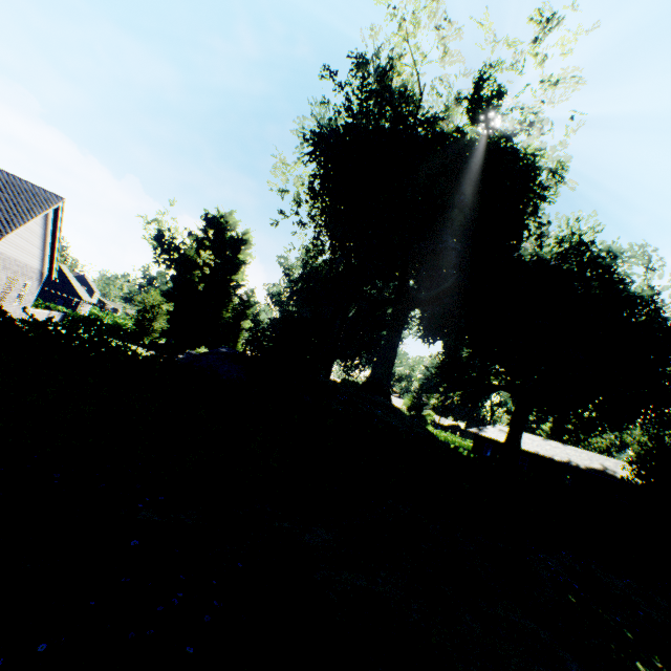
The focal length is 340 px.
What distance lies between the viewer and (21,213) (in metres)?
16.9

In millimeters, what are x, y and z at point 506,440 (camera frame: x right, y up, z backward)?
(18953, -11650, -37094)

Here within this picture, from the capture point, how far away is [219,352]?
24.4 m

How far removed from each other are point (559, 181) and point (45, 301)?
235 feet

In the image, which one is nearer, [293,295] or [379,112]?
[379,112]

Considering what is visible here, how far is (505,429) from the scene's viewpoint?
48938 millimetres

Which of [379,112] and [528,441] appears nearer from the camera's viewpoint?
[379,112]

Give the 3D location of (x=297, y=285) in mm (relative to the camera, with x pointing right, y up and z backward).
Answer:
(-7350, 9565, -64438)

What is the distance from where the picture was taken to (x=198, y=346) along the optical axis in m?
51.4

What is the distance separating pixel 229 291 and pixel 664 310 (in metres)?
52.1

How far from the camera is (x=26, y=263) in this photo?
777 inches

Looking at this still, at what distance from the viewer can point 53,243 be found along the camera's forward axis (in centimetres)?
2180

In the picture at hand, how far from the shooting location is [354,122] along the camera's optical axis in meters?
31.1

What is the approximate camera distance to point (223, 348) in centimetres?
2605

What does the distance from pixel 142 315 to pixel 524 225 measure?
28.1 meters

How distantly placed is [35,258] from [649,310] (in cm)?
4625

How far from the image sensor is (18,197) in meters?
17.6

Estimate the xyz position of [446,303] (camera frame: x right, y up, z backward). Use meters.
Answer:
(10.74, 3.10, -32.56)

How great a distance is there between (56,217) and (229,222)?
112 feet

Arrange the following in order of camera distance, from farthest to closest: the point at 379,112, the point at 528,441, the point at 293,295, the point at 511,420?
1. the point at 293,295
2. the point at 528,441
3. the point at 511,420
4. the point at 379,112

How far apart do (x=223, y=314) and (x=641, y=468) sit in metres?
51.0

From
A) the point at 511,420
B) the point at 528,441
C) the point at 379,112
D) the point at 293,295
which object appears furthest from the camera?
the point at 293,295
